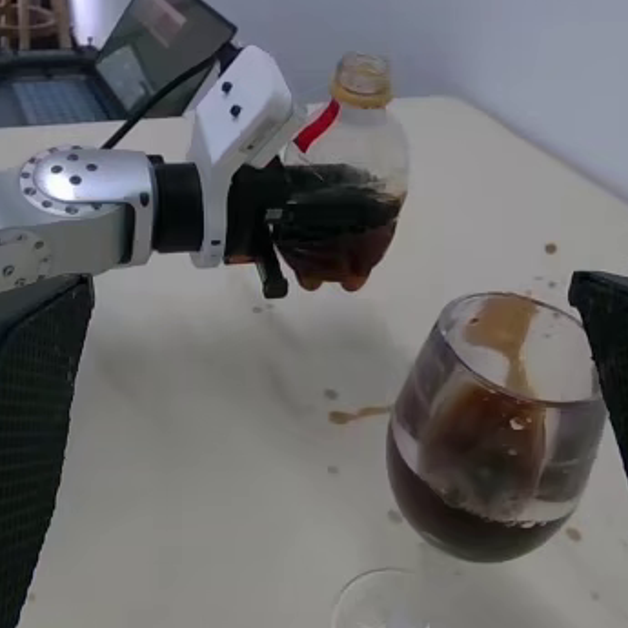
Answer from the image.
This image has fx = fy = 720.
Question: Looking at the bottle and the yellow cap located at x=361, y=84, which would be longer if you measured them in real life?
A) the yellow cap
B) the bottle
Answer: B)

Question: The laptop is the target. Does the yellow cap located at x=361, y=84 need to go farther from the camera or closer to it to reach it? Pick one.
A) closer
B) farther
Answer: B)

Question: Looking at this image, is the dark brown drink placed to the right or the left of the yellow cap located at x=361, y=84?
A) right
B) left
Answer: A)

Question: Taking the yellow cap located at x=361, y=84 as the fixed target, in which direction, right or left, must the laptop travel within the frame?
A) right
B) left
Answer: A)

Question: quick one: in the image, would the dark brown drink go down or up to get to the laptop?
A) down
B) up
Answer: B)

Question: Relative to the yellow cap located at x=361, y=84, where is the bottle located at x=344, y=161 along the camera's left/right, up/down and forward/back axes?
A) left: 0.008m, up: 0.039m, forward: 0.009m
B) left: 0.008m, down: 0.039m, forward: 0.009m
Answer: B)

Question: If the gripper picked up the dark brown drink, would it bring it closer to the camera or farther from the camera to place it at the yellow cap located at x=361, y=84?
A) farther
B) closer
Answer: A)

